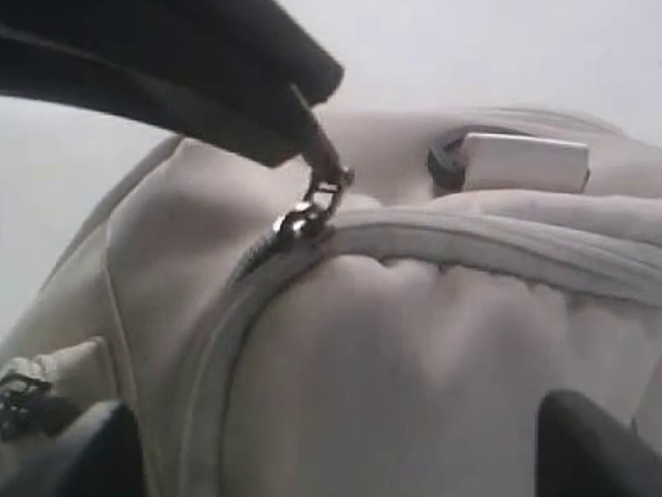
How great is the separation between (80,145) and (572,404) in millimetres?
418

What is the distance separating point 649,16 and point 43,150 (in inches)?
22.14

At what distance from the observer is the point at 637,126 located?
2.139ft

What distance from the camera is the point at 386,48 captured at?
0.625 meters

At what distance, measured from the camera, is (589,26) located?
0.727 meters

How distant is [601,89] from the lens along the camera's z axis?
2.204 ft

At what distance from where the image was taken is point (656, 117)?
0.668 metres

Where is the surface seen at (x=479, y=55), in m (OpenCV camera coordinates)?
(0.116, -0.151, 0.653)

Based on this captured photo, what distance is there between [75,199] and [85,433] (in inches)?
14.58

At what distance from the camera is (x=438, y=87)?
2.011 ft

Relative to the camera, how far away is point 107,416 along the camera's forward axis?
4.42 inches

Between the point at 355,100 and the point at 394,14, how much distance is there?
0.120 metres

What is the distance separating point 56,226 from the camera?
1.451 feet

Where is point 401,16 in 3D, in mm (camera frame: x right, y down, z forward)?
(55, -183, 658)

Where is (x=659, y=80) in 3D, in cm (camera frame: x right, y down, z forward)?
(27.5, -14.1, 70.4)

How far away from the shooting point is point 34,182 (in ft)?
1.497
